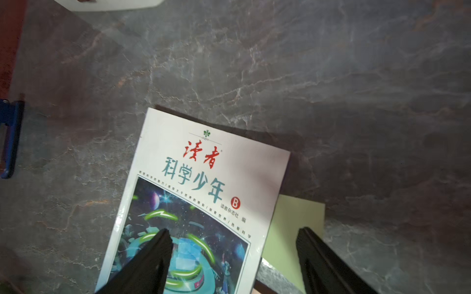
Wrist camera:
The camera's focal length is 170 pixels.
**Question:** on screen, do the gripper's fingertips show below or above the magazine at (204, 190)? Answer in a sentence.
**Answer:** The gripper's fingertips appear below the magazine at (204, 190) in the picture.

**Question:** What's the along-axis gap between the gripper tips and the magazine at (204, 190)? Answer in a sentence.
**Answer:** Ignoring sideways offset, the magazine at (204, 190) is ahead of the fingertips along the approach axis by 8.2 cm.

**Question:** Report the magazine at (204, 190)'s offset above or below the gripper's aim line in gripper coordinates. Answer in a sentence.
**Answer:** The TCP, moving up or down in the gripper's own frame to center on the magazine at (204, 190), needs to go 3.9 cm down.

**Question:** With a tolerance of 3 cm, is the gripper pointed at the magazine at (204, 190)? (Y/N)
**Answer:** N.

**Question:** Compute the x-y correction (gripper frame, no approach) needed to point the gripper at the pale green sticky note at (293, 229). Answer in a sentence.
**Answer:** Aligning the claw with the pale green sticky note at (293, 229) in the end effector's frame takes 5.5 cm right and 4.6 cm down.

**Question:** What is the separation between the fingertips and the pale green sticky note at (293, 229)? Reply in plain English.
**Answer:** Distance from the fingertips to the pale green sticky note at (293, 229): 8.3 cm.

